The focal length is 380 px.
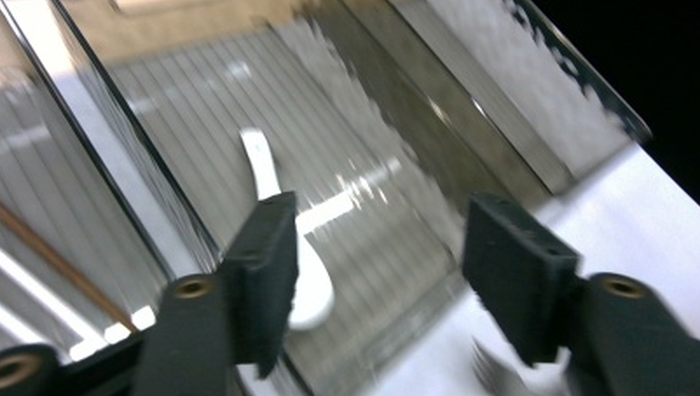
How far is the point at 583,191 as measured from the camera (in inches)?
14.04

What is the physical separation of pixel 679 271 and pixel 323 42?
388mm

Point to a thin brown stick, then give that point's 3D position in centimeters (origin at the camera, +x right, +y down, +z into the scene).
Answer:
(41, 253), at (-15.9, 2.9, 19.3)

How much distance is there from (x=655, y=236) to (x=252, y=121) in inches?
15.12

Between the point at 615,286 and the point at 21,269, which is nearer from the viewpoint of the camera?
the point at 615,286

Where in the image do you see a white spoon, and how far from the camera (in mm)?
(266, 168), 247 mm

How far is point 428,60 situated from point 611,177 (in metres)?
0.256

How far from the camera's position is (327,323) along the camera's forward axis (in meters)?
0.226

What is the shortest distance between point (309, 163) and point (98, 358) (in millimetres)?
219

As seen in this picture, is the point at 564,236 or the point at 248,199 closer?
the point at 248,199

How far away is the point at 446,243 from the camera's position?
28.0cm

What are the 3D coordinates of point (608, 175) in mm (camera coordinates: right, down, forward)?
(261, -23, 379)

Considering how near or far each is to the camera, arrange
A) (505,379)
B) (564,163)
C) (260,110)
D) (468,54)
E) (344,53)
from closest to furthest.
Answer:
(505,379)
(260,110)
(344,53)
(564,163)
(468,54)

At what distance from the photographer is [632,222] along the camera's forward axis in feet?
1.175

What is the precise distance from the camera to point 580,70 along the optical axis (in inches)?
12.61

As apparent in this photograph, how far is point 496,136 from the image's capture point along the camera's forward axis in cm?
24.0

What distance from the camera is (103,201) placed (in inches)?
8.47

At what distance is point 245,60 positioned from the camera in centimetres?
29.5

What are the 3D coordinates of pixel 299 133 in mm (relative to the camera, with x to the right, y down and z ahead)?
(-38, -48, 280)
